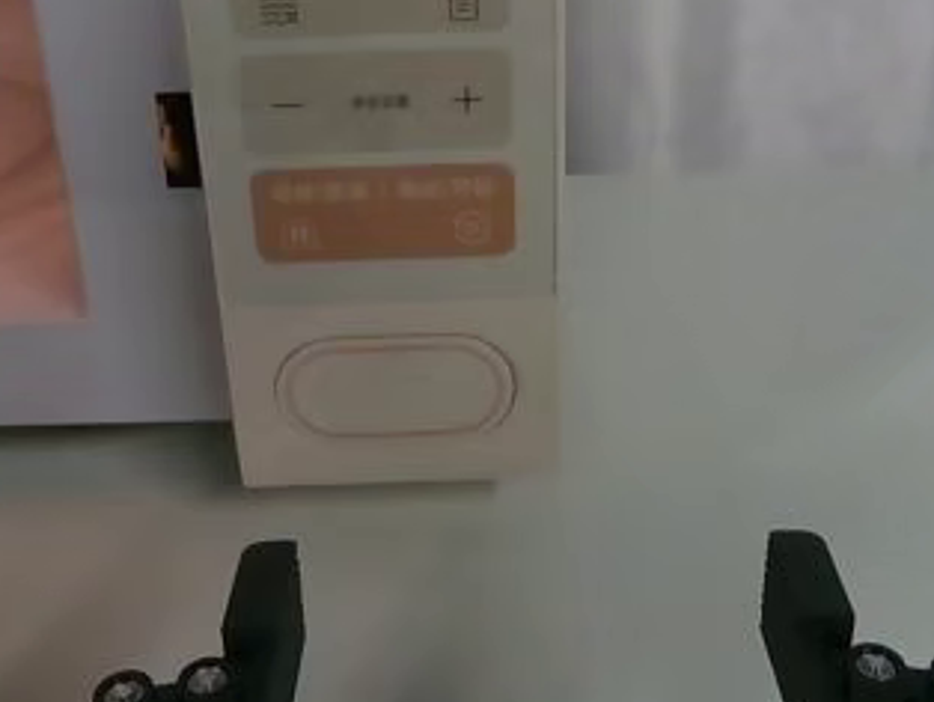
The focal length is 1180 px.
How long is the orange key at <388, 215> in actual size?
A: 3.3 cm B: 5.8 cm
B
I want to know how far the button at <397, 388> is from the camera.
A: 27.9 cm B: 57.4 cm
A
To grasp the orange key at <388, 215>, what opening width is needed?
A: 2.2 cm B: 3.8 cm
A
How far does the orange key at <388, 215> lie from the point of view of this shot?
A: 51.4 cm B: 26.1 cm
B
